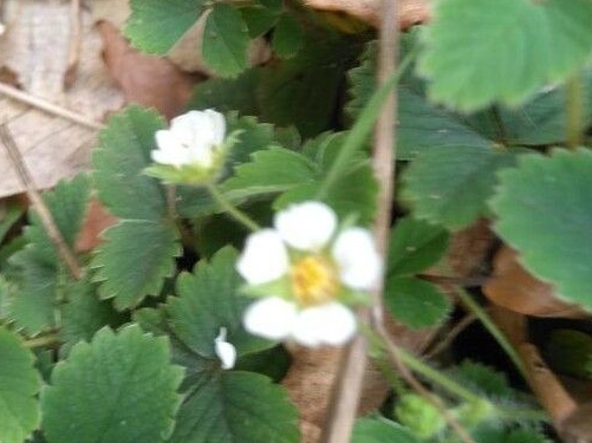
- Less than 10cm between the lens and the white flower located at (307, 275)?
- Nope.
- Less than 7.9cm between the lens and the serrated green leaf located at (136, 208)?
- Nope.
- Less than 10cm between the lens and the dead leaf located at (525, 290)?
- Nope.
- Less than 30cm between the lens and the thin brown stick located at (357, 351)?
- Yep.
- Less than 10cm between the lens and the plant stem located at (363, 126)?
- Nope.
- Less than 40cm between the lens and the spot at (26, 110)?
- Yep.
